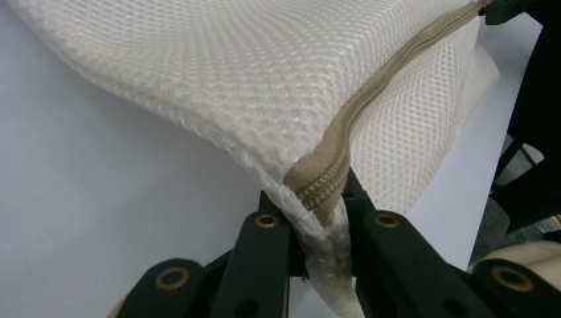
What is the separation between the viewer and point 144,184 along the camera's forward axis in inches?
4.52

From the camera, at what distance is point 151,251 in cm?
10.5

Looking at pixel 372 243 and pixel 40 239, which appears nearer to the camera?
pixel 372 243

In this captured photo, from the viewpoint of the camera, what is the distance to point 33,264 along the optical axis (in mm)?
91

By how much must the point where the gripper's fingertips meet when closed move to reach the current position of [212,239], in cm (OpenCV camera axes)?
(-3.7, 2.4, 0.1)

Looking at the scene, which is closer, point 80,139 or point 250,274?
point 250,274

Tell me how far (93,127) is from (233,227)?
7.1 cm

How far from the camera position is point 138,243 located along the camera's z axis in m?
0.10

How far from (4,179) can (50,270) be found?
3.6 cm

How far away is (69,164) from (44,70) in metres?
0.05

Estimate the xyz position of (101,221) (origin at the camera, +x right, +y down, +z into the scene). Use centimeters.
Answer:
(-6.5, 2.3, 10.3)

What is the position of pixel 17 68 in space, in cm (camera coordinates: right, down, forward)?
(-10.8, -3.7, 11.7)

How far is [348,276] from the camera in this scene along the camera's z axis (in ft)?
0.25

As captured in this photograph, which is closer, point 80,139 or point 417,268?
point 417,268

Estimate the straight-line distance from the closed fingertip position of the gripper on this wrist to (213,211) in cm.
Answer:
4.1

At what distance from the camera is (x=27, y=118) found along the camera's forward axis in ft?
0.36

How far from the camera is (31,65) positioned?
12.0 cm

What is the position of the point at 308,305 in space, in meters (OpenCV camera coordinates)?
(0.010, 0.052, 0.101)

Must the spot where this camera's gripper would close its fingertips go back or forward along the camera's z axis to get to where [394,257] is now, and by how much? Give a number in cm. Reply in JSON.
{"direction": "back", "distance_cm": 5.8}

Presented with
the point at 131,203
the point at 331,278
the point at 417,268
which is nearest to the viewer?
the point at 417,268

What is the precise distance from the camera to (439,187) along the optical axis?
172mm

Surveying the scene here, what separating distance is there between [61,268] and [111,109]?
0.214 ft

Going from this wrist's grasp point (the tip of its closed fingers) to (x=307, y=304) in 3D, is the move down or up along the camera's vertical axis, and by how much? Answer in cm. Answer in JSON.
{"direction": "down", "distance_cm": 4.4}

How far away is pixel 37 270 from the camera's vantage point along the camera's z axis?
0.09 m

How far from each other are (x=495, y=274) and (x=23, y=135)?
0.15m

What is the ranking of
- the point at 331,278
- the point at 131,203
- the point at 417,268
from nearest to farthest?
the point at 417,268
the point at 331,278
the point at 131,203

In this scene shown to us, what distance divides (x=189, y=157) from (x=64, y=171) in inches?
1.79
